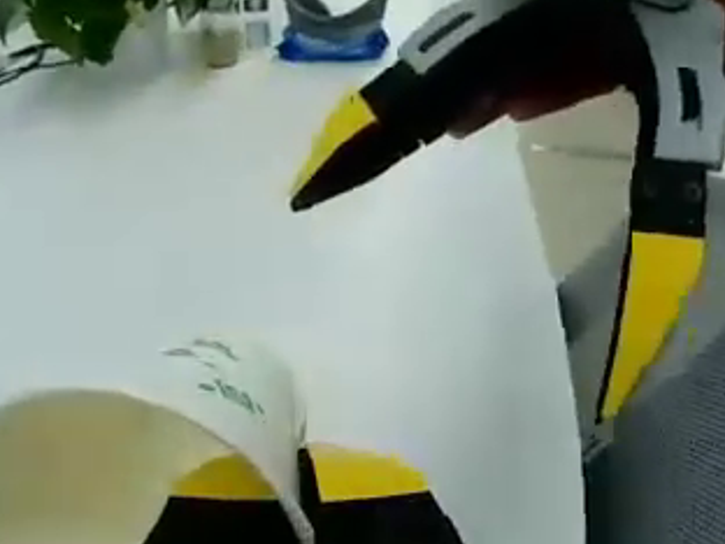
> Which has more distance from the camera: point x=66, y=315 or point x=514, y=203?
Point x=514, y=203.
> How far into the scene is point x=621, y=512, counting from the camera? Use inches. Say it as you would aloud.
Eleven inches.
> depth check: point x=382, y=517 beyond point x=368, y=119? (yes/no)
No.
